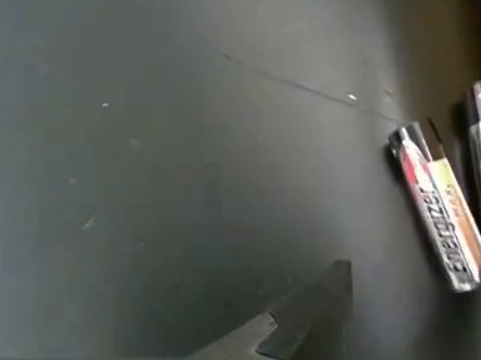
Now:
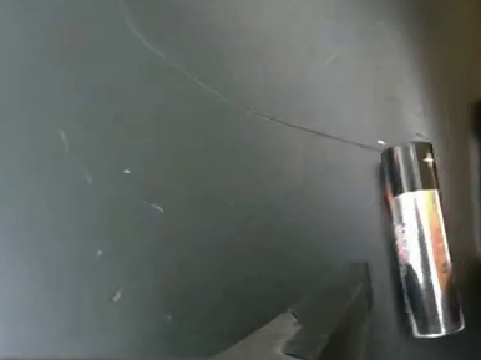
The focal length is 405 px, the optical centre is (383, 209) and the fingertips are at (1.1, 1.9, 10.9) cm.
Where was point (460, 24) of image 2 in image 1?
[433, 12]
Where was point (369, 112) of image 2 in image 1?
[345, 72]
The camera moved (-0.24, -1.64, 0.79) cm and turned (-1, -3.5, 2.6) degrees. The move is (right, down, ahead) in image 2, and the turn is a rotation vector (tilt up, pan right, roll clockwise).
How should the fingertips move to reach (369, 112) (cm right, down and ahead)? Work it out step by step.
In image 1: (345, 72)
Lens distortion: small
Without the rotation = (345, 72) rotated by (1, 3.5, -2.6) degrees = (363, 66)
Parallax in y = 66 - 112 = -46 px
Pixels from centre = 66 - 209 = -143 px
Depth = (focal length × move down - pixels from centre × move ahead) / parallax = (405 × (-1.64) - (-143) × 0.79) / (-46) = (-664.2 - (-112.97)) / (-46) = -551.23 / (-46) = 12.0 cm
Right of the camera = (x - centre x) × depth / focal length = (369 - 383) × 12.0 / 405 = -0.4 cm
Down from the camera = (y - centre y) × depth / focal length = (112 - 209) × 12.0 / 405 = -2.9 cm
Offset = (right, down, depth) - fingertips = (-0.4, -2.9, 12.0) - (1.1, 1.9, 10.9) = (-1.5, -4.8, 1.1) cm
Is that point where the fingertips would close? no
